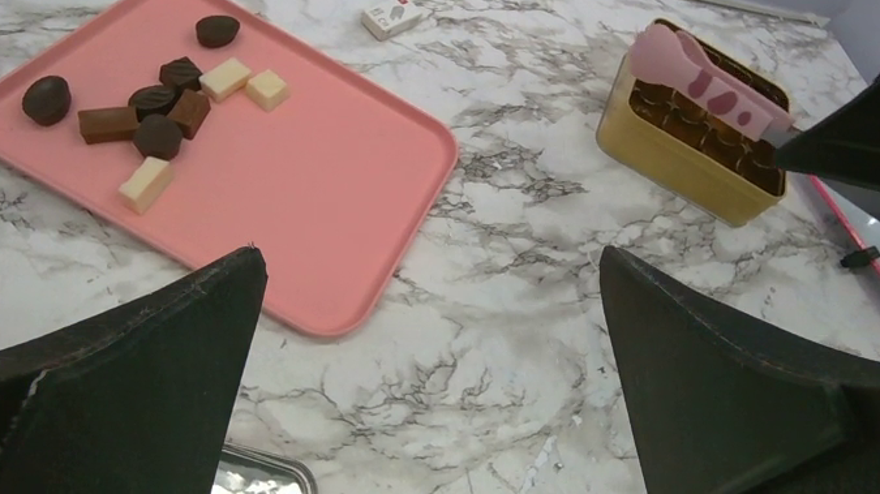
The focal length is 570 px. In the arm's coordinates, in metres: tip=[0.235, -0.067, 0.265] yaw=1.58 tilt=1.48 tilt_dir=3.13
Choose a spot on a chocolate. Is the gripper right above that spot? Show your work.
Chocolate: at (47, 99)
Where the gripper would land: (316, 443)
Offset right in the image ≈ -0.215 m
Offset up in the image ≈ 0.203 m
Image right, in the arm's axes = (cos(yaw), sin(yaw)) = (cos(1.58), sin(1.58)) = (-0.009, 1.000)
Image up, in the arm's axes = (-sin(yaw), cos(yaw)) = (-1.000, -0.009)
Move = offset right × image right + offset up × image up = -0.215 × (-0.009, 1.000) + 0.203 × (-1.000, -0.009) = (-0.201, -0.217) m
Target = tip + move = (0.235, -0.067) + (-0.201, -0.217) = (0.034, -0.284) m
Length of the move = √((-0.201)² + (-0.217)²) = 0.296 m
Lined up (within 0.02 m)? 0.296 ≥ 0.02, so no
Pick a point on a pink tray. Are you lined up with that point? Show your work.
Pink tray: at (308, 180)
Where the gripper would land: (316, 443)
Offset right in the image ≈ -0.032 m
Offset up in the image ≈ 0.188 m
Image right, in the arm's axes = (cos(yaw), sin(yaw)) = (cos(1.58), sin(1.58)) = (-0.009, 1.000)
Image up, in the arm's axes = (-sin(yaw), cos(yaw)) = (-1.000, -0.009)
Move = offset right × image right + offset up × image up = -0.032 × (-0.009, 1.000) + 0.188 × (-1.000, -0.009) = (-0.188, -0.034) m
Target = tip + move = (0.235, -0.067) + (-0.188, -0.034) = (0.047, -0.101) m
Length of the move = √((-0.188)² + (-0.034)²) = 0.191 m
Lined up (within 0.02 m)? 0.191 ≥ 0.02, so no
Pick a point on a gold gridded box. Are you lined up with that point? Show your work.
Gold gridded box: at (661, 136)
Where the gripper would land: (316, 443)
Offset right in the image ≈ 0.276 m
Offset up in the image ≈ 0.272 m
Image right, in the arm's axes = (cos(yaw), sin(yaw)) = (cos(1.58), sin(1.58)) = (-0.009, 1.000)
Image up, in the arm's axes = (-sin(yaw), cos(yaw)) = (-1.000, -0.009)
Move = offset right × image right + offset up × image up = 0.276 × (-0.009, 1.000) + 0.272 × (-1.000, -0.009) = (-0.274, 0.274) m
Target = tip + move = (0.235, -0.067) + (-0.274, 0.274) = (-0.039, 0.207) m
Length of the move = √((-0.274)² + 0.274²) = 0.387 m
Lined up (within 0.02 m)? 0.387 ≥ 0.02, so no
